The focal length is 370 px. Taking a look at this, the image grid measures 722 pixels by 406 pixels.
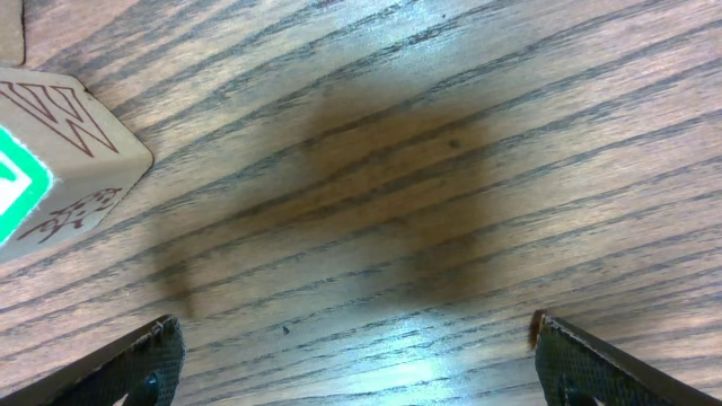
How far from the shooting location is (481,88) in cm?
8.7

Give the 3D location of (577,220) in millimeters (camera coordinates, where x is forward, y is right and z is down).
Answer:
(92, 55, 5)

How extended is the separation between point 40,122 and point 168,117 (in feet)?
0.087

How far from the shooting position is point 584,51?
0.083m

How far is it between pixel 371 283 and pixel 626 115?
0.075 meters

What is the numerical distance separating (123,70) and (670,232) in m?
0.144

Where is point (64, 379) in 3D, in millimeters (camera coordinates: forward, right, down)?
(61, -49, 30)

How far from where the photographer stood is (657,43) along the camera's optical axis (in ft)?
0.267

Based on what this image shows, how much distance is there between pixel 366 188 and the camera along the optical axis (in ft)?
0.308

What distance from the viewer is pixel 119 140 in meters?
0.088

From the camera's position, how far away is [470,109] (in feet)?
0.288

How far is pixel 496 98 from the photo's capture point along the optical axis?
3.42 inches

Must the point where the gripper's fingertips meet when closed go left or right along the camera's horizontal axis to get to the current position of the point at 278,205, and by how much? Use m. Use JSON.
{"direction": "left", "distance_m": 0.021}

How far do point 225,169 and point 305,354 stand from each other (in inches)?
2.26

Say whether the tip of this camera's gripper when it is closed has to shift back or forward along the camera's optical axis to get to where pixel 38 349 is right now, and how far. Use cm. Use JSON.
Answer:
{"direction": "forward", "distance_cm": 1.8}

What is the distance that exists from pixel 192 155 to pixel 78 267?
51 millimetres

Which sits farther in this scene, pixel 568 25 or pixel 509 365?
pixel 509 365

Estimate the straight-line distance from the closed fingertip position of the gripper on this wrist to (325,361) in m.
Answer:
0.019

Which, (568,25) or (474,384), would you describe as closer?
(568,25)

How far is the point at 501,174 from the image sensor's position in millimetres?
91

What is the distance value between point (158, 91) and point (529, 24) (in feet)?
0.299

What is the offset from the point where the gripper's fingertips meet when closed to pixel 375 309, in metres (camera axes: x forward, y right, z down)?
(0.007, 0.005, -0.005)

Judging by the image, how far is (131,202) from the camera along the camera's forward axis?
0.100 metres

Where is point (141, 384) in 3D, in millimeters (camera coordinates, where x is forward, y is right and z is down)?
(78, -47, 40)
